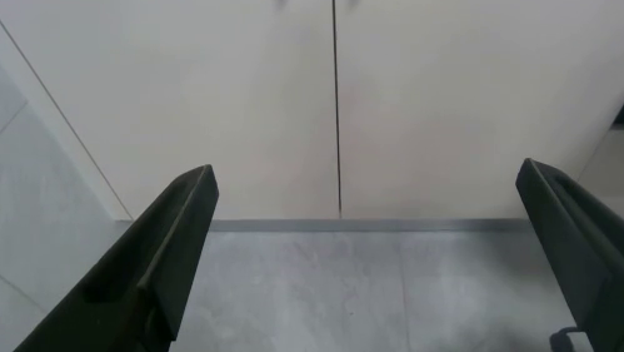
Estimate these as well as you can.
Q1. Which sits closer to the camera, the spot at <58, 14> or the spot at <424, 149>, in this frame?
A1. The spot at <58, 14>.

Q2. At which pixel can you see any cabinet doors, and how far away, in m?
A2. <340, 77>, 0.535 m

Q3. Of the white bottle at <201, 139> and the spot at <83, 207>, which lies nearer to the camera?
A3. No white bottle in view, so I can't say.

